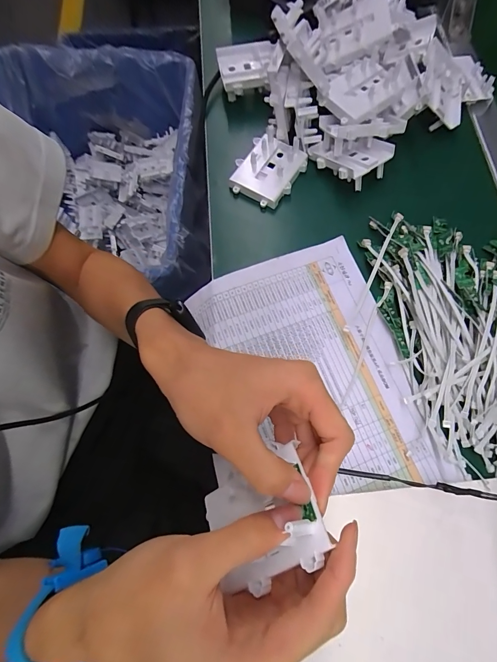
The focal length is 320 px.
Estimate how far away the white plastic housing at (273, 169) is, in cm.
37.8
